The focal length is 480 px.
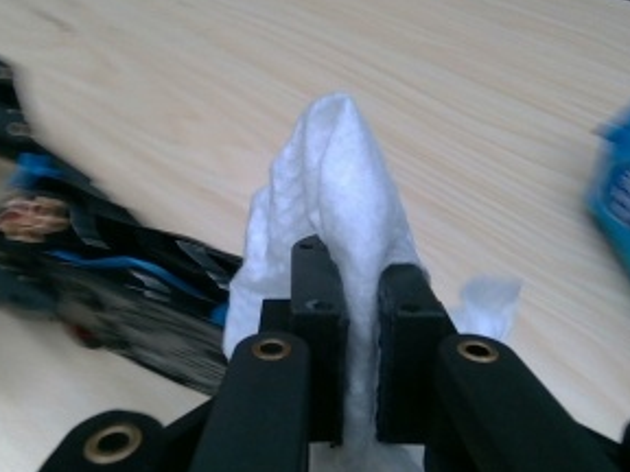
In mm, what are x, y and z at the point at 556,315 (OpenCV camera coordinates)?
(98, 33, 196)

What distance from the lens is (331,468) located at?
0.08 metres

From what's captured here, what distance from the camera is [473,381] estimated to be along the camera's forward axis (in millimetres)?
63

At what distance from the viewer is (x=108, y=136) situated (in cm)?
25.5

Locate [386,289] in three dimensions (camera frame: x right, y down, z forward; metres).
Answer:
(0.012, 0.009, 0.084)

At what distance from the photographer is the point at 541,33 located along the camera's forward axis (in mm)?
349

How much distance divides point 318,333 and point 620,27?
1.321 feet

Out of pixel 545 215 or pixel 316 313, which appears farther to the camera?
pixel 545 215

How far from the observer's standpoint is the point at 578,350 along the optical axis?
0.19 metres

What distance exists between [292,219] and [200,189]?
13.5 centimetres

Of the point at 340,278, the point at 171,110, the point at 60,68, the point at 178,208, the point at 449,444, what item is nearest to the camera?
the point at 449,444

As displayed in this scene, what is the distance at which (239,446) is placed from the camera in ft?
0.17

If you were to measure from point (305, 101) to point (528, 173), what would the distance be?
0.13 metres

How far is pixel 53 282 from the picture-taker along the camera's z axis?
5.63 inches

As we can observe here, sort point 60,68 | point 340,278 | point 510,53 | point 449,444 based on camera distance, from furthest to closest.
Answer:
point 510,53, point 60,68, point 340,278, point 449,444

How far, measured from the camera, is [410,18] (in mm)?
355

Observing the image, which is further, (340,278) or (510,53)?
(510,53)

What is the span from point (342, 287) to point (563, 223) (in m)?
0.18

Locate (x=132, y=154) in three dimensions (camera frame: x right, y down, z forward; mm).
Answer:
(-96, -43, 246)

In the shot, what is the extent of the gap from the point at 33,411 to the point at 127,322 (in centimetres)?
5.5

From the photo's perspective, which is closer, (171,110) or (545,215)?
(545,215)

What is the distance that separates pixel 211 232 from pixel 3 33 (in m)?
0.24

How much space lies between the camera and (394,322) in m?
0.07
